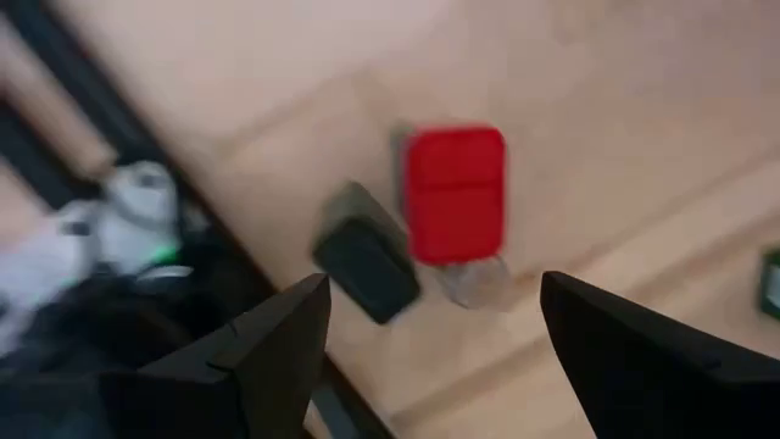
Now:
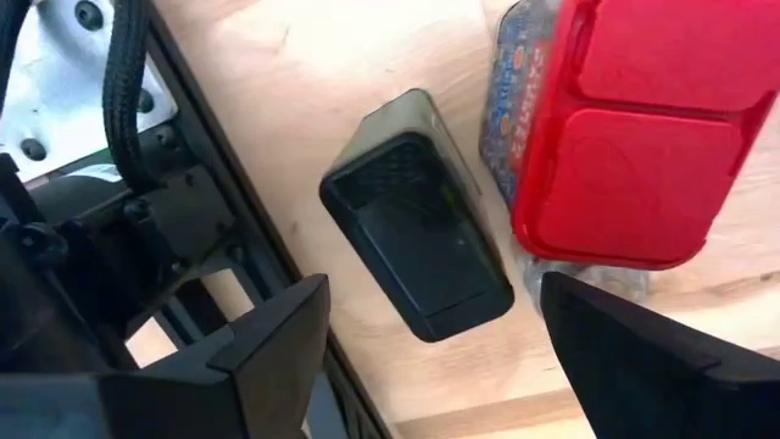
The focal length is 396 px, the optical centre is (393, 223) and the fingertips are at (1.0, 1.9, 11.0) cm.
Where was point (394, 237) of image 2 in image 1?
[355, 270]
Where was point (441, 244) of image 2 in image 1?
[377, 266]
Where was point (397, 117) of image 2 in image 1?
[342, 207]
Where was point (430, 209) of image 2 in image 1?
[369, 252]
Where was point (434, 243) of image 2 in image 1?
[373, 266]
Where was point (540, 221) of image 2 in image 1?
[425, 245]
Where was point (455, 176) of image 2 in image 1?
[376, 229]
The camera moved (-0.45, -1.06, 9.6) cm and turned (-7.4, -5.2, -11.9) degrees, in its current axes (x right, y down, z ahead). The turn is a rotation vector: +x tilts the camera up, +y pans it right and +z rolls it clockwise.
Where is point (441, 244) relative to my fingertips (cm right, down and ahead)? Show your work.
Same point in image 1: (377, 266)
Lens distortion: small
With the camera's turn undone = (377, 266) rotated by (7.4, 5.2, 11.9) degrees = (410, 215)
Parallax in x = 410 − 441 = -31 px
Pixels from centre = 410 − 393 = 17 px
Depth = (focal length × move right − pixels from centre × move ahead) ÷ parallax = (396 × (-0.45) − 17 × 9.6) ÷ (-31) = (-178.2 − 163.2) ÷ (-31) = -341.4 ÷ (-31) = 11.0 cm
Right of the camera = (x − centre x) × depth ÷ focal length = (441 − 393) × 11.0 ÷ 396 = 1.3 cm
Down from the camera = (y − centre y) × depth ÷ focal length = (244 − 223) × 11.0 ÷ 396 = 0.6 cm
Offset = (right, down, depth) − fingertips = (1.3, 0.6, 11.0) − (1.0, 1.9, 11.0) = (0.3, -1.3, 0.0) cm
Is that point where the fingertips would close? maybe
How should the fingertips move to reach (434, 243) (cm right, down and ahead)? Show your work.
Same point in image 1: (373, 266)
Lens distortion: small
With the camera's turn undone = (373, 266) rotated by (7.4, 5.2, 11.9) degrees = (406, 214)
Parallax in y = 214 − 243 = -29 px
Pixels from centre = 214 − 223 = -9 px
Depth = (focal length × move down − pixels from centre × move ahead) ÷ parallax = (396 × (-1.06) − (-9) × 9.6) ÷ (-29) = (-419.76 − (-86.4)) ÷ (-29) = -333.36 ÷ (-29) = 11.5 cm
Right of the camera = (x − centre x) × depth ÷ focal length = (434 − 393) × 11.5 ÷ 396 = 1.2 cm
Down from the camera = (y − centre y) × depth ÷ focal length = (243 − 223) × 11.5 ÷ 396 = 0.6 cm
Offset = (right, down, depth) − fingertips = (1.2, 0.6, 11.5) − (1.0, 1.9, 11.0) = (0.2, -1.3, 0.5) cm
Is that point where the fingertips would close? maybe
